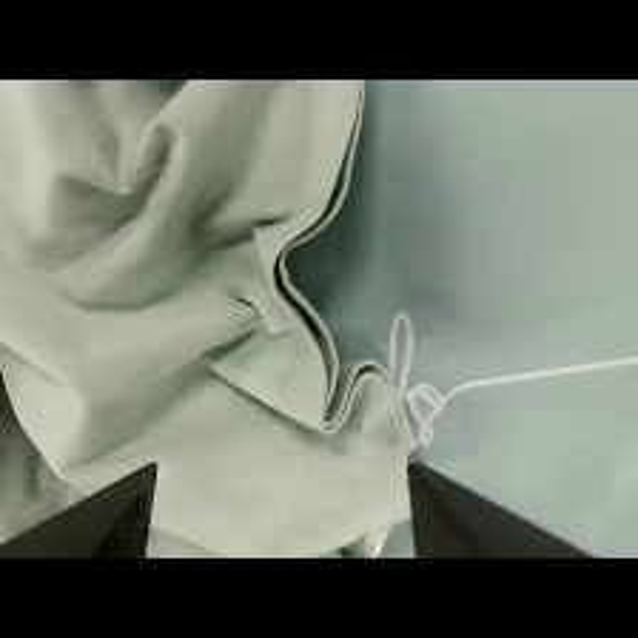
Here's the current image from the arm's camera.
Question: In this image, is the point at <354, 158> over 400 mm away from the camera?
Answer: No

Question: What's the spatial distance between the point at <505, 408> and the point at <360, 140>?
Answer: approx 98 mm

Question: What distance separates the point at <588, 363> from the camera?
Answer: It's about 192 mm away.

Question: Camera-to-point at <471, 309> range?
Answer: 206 mm, roughly.

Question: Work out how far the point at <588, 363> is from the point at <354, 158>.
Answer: Straight line: 95 mm.

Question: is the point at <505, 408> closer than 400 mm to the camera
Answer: Yes

